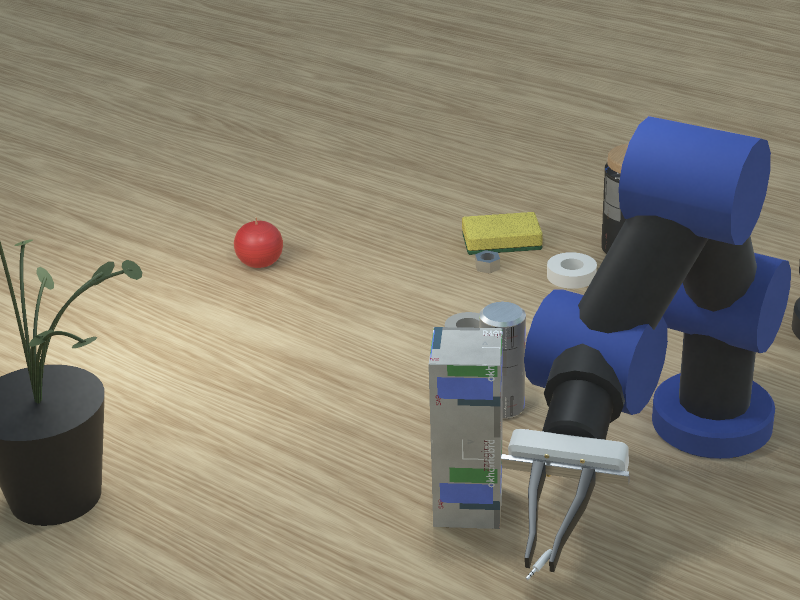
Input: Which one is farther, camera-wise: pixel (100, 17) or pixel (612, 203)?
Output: Pixel (100, 17)
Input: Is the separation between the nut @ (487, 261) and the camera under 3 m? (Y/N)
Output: Y
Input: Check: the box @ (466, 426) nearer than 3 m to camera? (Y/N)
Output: Y
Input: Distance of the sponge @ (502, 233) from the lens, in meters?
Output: 1.99 m
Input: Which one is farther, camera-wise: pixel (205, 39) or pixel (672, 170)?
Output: Pixel (205, 39)
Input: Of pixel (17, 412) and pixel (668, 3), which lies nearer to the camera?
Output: Pixel (17, 412)
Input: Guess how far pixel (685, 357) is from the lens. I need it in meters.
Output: 1.57 m
